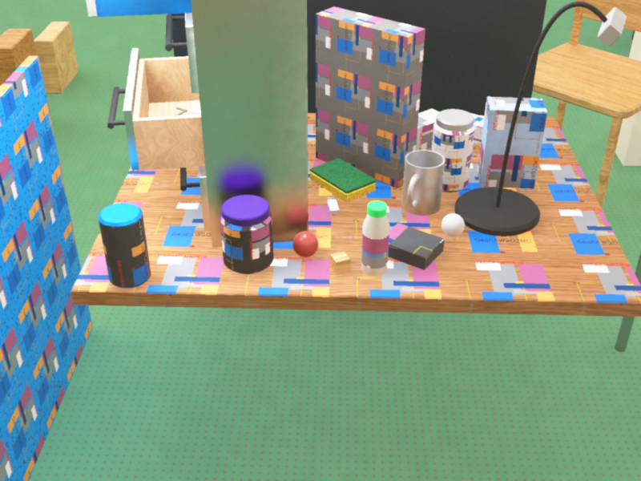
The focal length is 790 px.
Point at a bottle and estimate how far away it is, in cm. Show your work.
Pixel: (375, 240)
Edges: (374, 276), (377, 200)
Span in pixels = √((377 - 374)² + (276 - 200)²) = 76 px
Actual span ≈ 12.6 cm
Depth = focal length · actual span / span in pixels = 790 · 12.6 / 76 = 131.0 cm
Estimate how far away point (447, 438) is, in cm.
185.9
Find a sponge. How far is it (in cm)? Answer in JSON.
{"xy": [343, 179], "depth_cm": 149.4}
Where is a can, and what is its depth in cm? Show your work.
Pixel: (125, 244)
Edges: (118, 204), (132, 287)
Span in pixels = √((132 - 118)² + (287 - 204)²) = 84 px
Actual span ≈ 13.2 cm
Depth = focal length · actual span / span in pixels = 790 · 13.2 / 84 = 124.1 cm
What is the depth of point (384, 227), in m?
1.235
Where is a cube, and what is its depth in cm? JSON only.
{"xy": [340, 263], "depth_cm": 127.2}
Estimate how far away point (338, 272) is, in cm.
128.0
